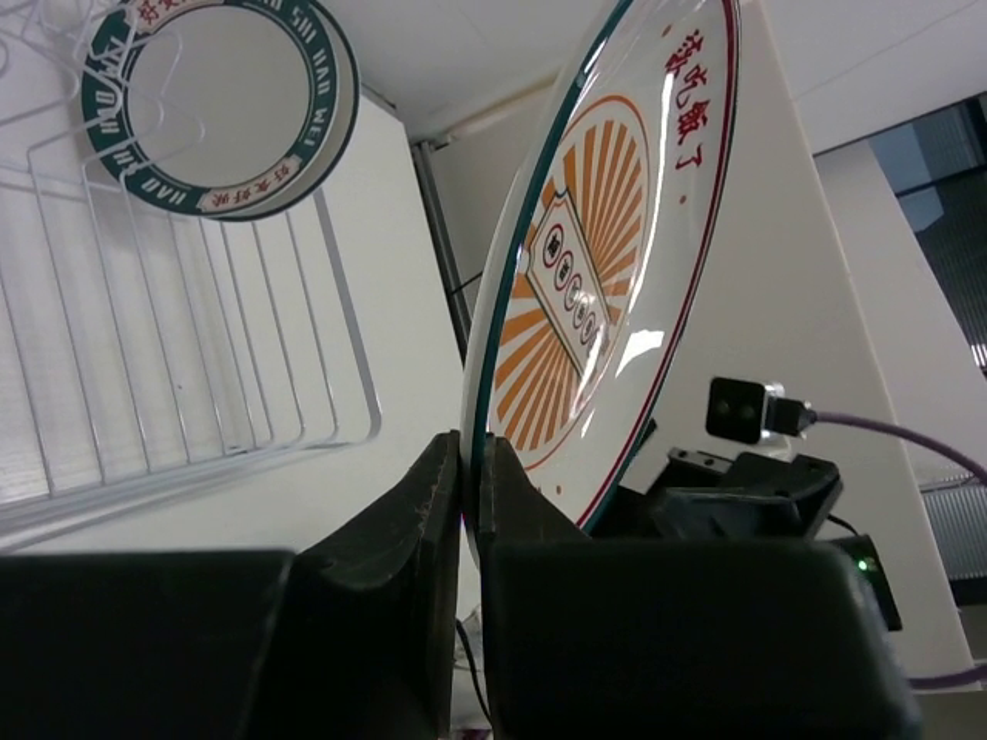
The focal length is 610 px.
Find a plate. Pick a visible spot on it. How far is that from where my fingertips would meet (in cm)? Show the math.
Where the fingertips would meet: pixel (471, 445), depth ~ 14.9 cm
Plate: pixel (210, 93), depth ~ 42.5 cm
Ahead = object depth - fingertip depth = 42.5 - 14.9 = 27.6 cm
Right of the fingertips ~ -19.8 cm
Down from the fingertips ~ -21.5 cm
Total distance = sqrt(ahead**2 + right**2 + down**2) = sqrt(27.6**2 + (-19.8)**2 + (-21.5)**2) = 40.2 cm
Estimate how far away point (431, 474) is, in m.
0.112
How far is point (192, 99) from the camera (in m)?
0.426
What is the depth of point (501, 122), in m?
1.109
